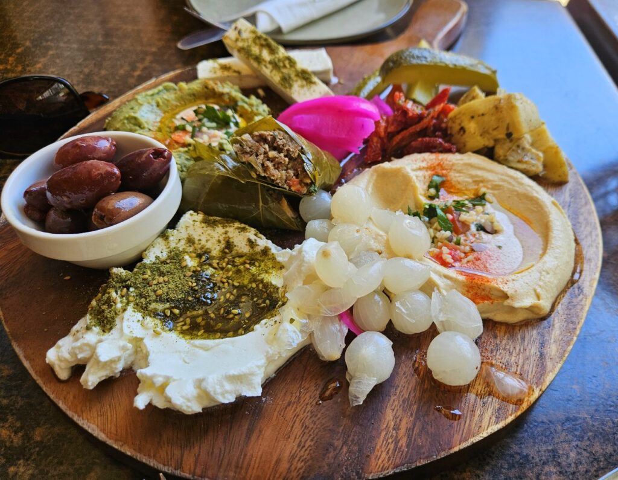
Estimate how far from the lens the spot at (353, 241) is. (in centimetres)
28.7 cm
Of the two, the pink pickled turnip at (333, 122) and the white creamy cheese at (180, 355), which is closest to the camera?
the white creamy cheese
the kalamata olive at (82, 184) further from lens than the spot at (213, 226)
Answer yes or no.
no
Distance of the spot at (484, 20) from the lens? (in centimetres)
52.4 cm
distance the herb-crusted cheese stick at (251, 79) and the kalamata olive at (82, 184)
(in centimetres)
16.3 cm
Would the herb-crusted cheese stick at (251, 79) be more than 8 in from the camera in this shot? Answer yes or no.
yes
